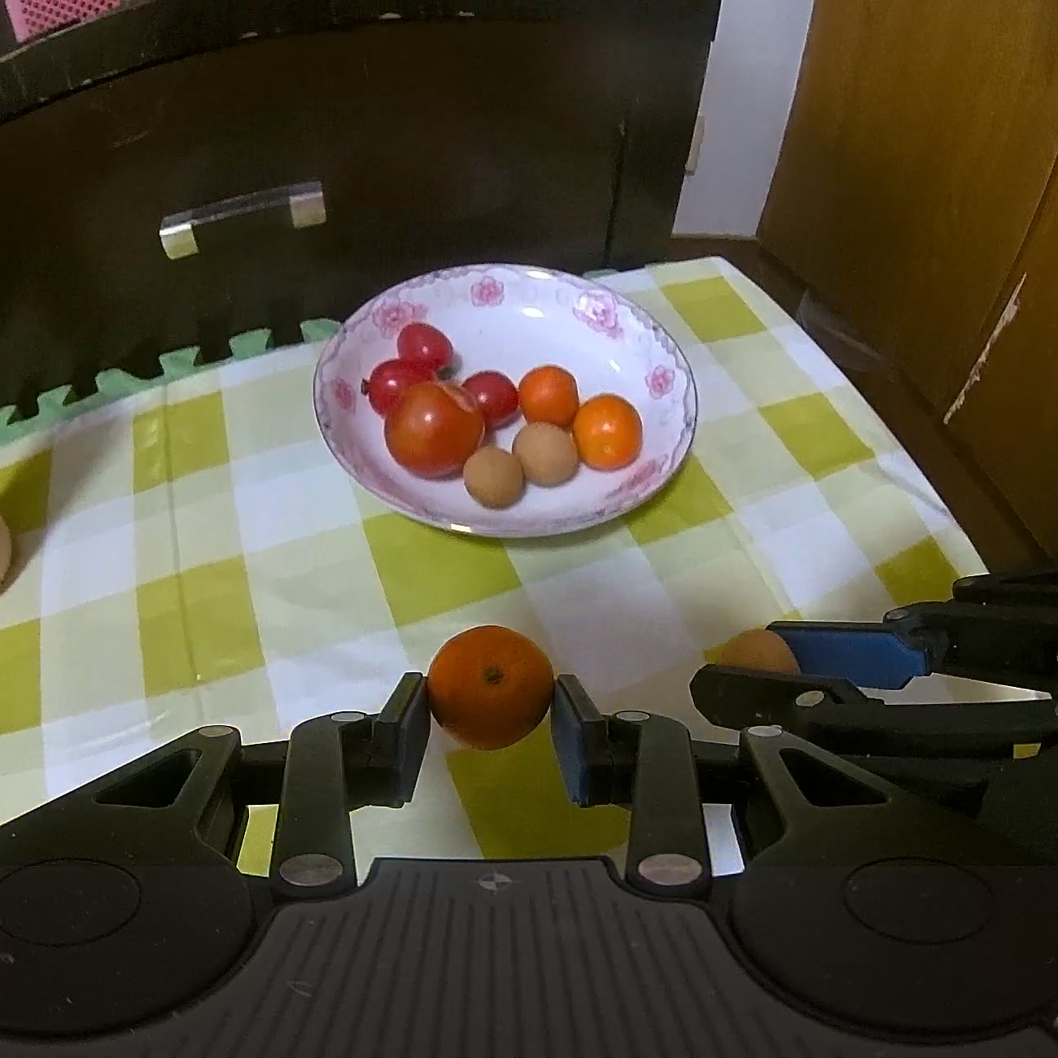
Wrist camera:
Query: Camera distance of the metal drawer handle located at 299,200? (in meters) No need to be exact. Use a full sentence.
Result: From where the picture was taken, the metal drawer handle located at 299,200 is about 0.27 meters away.
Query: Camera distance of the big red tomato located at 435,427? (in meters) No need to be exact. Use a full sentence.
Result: From where the picture was taken, the big red tomato located at 435,427 is about 0.25 meters away.
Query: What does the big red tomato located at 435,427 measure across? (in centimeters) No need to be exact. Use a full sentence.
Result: Edge to edge, the big red tomato located at 435,427 spans 4 centimeters.
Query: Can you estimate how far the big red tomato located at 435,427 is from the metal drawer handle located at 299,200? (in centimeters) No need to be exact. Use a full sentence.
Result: The metal drawer handle located at 299,200 and the big red tomato located at 435,427 are 15 centimeters apart.
